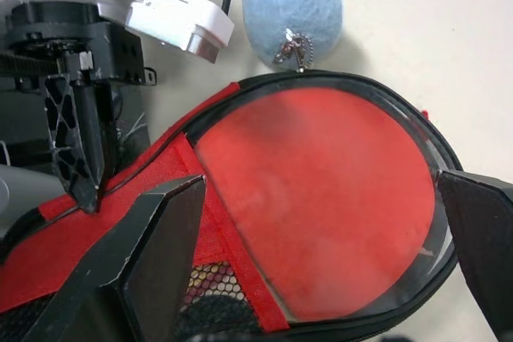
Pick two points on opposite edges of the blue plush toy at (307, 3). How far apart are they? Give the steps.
True size: about 7.2 cm
Edges: (242, 3), (343, 3)
Size in pixels = 343 - 242 = 101 px
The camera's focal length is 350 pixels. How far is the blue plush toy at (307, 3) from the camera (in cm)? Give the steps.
Distance = focal length * true size / size in pixels = 350 * 7.2 / 101 = 25.0 cm
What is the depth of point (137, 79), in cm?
19.5
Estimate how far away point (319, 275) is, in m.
0.191
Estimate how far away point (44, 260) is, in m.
0.176
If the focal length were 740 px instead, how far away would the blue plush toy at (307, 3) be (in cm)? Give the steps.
Distance = focal length * true size / size in pixels = 740 * 7.2 / 101 = 52.8 cm
